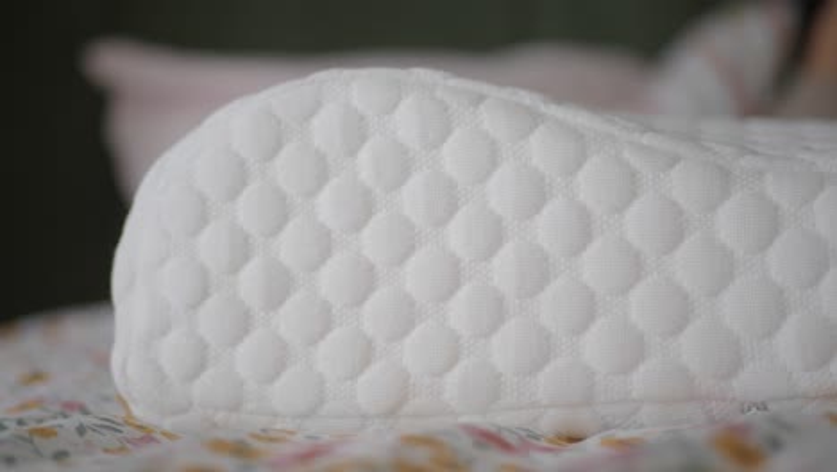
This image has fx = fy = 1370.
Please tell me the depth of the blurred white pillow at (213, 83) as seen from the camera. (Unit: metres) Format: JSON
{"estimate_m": 1.28}
